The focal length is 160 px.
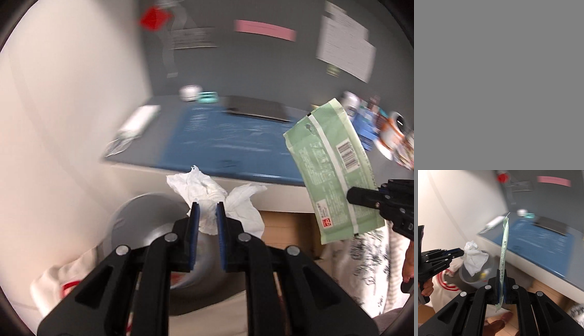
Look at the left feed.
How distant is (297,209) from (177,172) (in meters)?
0.423

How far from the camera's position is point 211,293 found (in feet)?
1.325

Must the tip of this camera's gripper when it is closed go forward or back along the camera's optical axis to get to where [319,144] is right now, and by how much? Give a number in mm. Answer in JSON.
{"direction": "forward", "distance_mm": 21}

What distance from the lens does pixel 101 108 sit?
39.6 cm

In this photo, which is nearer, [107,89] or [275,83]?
[107,89]

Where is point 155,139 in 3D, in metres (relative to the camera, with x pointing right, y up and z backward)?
(-0.168, 0.088, -0.477)

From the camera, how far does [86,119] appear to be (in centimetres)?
34.7

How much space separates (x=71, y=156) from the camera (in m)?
0.312

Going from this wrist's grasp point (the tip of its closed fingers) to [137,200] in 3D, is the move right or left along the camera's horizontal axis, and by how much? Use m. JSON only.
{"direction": "left", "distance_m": 0.170}

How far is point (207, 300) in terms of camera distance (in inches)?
15.13

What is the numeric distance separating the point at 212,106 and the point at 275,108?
257mm

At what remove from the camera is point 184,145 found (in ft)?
1.473

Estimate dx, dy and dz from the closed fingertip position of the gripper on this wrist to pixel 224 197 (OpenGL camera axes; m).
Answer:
(0.015, 0.008, -0.010)

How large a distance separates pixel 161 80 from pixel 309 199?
2.449 feet

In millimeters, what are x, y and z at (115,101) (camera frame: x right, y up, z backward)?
(-329, 238, -461)

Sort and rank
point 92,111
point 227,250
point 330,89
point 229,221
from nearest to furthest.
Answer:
point 227,250
point 229,221
point 92,111
point 330,89

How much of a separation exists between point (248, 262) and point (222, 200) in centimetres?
7.4

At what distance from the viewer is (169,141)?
46.5 cm

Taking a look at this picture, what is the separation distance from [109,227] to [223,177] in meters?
0.310

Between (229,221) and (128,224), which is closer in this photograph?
(229,221)

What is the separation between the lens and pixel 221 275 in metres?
0.449

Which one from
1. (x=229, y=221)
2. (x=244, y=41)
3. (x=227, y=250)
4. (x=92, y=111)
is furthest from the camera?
(x=244, y=41)

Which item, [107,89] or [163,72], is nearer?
[107,89]

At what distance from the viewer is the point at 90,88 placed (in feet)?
1.072

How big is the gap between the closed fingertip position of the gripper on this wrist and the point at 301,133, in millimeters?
146

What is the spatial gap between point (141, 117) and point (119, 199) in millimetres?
334

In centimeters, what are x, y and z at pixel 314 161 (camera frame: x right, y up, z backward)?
(12.7, 0.8, -15.9)
